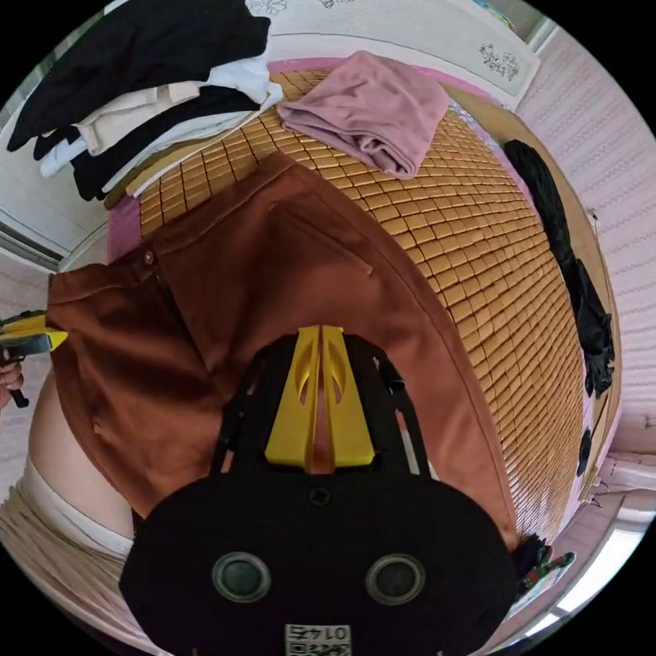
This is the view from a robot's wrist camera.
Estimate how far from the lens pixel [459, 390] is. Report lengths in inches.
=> 8.9 in
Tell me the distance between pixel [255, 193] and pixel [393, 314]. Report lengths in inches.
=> 8.7 in
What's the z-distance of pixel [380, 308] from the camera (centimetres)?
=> 22.2 cm
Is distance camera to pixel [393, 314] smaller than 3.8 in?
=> No
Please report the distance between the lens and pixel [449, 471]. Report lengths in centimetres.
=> 21.3 cm
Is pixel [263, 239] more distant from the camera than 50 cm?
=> No
